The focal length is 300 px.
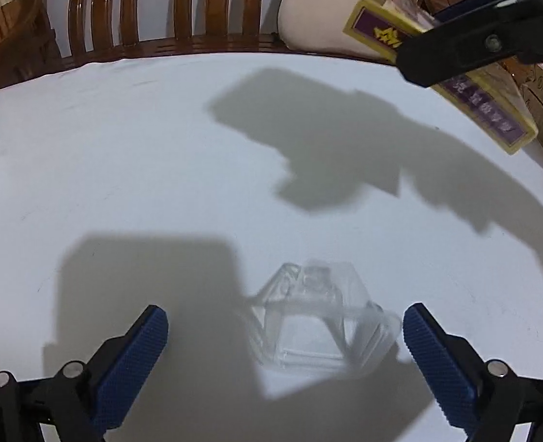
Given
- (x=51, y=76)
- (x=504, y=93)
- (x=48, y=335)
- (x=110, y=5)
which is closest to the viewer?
(x=504, y=93)

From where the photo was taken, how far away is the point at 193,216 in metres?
0.15

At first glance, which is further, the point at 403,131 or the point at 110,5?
the point at 110,5

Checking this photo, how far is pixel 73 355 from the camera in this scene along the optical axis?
0.10m

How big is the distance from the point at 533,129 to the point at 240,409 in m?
0.16

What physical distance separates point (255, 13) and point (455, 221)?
40.33 inches

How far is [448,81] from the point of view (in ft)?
0.29

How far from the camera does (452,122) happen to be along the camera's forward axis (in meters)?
0.23

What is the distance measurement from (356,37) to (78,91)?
28.5 centimetres

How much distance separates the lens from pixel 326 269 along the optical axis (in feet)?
0.45

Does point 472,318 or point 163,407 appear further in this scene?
point 472,318

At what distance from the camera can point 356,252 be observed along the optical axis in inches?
5.67

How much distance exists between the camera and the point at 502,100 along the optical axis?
0.263 ft

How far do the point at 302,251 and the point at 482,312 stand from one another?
0.343 feet

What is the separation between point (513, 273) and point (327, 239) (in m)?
0.12

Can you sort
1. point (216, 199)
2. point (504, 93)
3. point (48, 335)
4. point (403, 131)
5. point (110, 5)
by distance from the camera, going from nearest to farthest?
1. point (504, 93)
2. point (48, 335)
3. point (216, 199)
4. point (403, 131)
5. point (110, 5)

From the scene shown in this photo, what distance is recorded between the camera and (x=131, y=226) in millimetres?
147

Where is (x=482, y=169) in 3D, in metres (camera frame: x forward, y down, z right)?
(0.194, -0.043, 0.170)

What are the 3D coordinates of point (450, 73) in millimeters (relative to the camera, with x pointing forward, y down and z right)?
(79, -51, 60)

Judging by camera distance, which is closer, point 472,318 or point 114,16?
point 472,318

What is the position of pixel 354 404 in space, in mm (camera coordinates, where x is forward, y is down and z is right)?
(100, 74, 33)

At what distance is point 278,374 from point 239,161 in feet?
0.41

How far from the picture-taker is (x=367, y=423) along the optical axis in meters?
0.10
